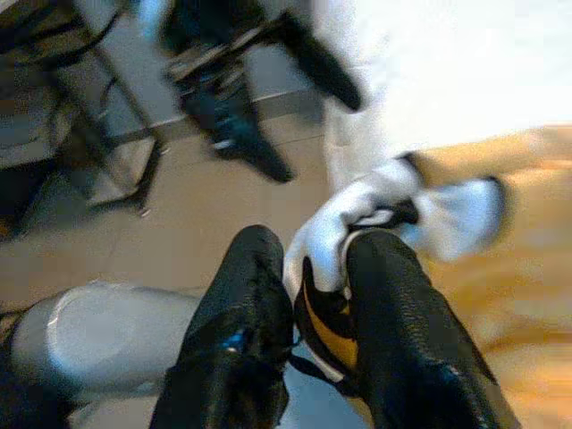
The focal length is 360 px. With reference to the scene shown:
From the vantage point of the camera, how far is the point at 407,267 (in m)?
0.072

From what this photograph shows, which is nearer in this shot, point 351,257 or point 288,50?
point 351,257

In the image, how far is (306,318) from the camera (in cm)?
8.3

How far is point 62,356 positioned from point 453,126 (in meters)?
0.376

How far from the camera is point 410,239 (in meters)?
0.096

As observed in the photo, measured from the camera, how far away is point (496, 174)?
0.325ft

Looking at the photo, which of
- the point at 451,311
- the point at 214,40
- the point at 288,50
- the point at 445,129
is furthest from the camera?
the point at 445,129

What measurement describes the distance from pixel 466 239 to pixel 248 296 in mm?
66

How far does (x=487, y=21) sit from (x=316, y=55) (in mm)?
324

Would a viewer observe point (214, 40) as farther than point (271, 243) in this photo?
Yes

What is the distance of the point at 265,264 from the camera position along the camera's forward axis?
7.7cm

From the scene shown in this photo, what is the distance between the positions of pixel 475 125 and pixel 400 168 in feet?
0.922

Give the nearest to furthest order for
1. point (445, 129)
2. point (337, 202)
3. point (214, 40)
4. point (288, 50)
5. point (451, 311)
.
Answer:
point (451, 311) → point (337, 202) → point (214, 40) → point (288, 50) → point (445, 129)

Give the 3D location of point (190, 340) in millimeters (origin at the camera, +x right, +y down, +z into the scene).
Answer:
(-17, 23, 64)

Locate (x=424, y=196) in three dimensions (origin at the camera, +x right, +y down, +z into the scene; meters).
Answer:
(0.036, -0.003, 0.096)

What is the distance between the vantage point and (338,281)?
0.081 meters

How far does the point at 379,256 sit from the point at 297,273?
21 mm

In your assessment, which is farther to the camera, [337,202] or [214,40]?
[214,40]

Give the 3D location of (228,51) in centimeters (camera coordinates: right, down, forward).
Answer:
(-3.0, -8.1, 18.5)

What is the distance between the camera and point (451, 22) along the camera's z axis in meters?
0.455

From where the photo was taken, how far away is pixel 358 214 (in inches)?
3.50

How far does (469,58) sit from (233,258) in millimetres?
422

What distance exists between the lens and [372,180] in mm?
94
